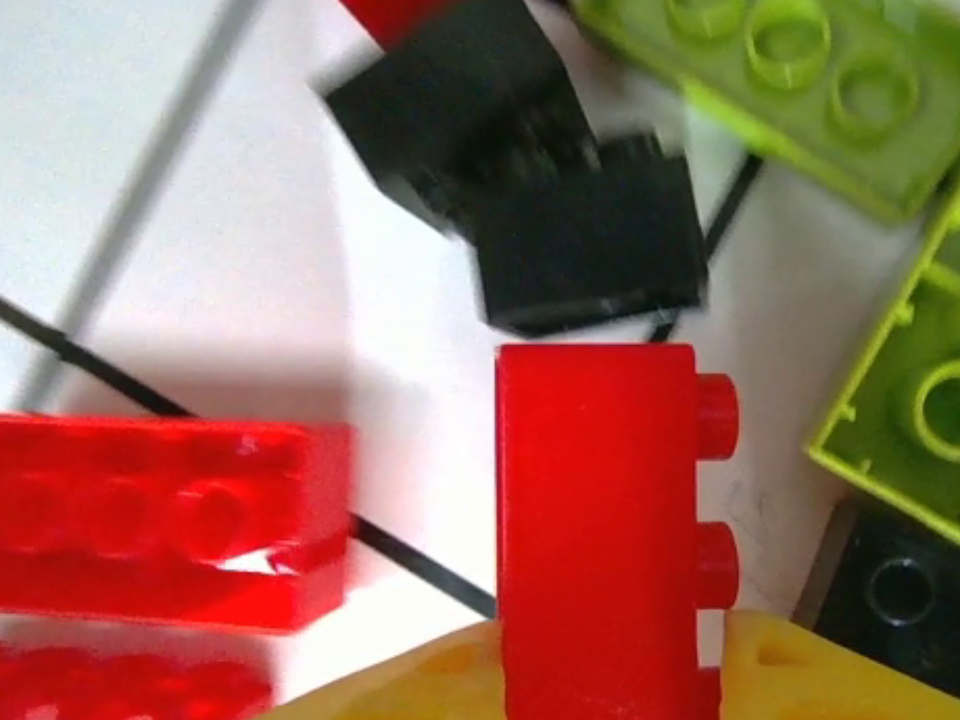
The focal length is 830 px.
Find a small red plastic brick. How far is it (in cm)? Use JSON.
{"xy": [178, 522], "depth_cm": 12.7}
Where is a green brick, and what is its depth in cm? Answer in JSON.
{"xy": [846, 78], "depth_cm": 12.9}
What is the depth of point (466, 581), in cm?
14.3
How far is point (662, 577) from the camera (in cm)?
8.8
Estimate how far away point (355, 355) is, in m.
0.148
